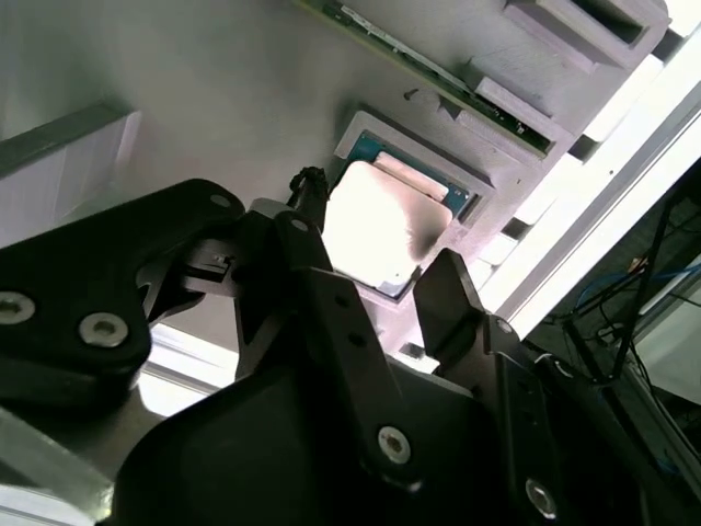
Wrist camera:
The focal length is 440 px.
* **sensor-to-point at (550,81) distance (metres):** 0.146
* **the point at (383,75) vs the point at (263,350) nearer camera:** point at (263,350)
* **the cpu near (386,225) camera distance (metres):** 0.159
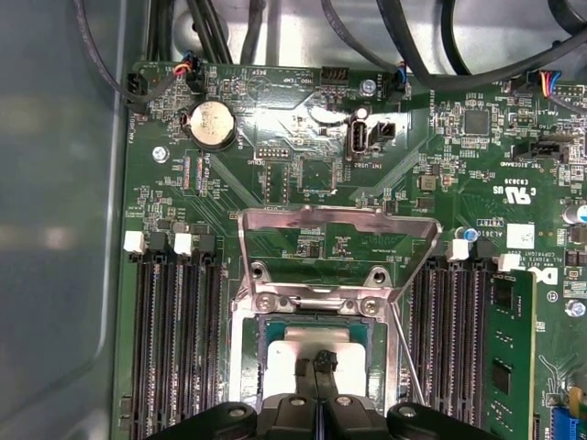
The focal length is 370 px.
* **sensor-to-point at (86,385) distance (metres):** 0.147
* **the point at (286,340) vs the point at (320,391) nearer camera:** point at (320,391)
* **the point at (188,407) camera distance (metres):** 0.163
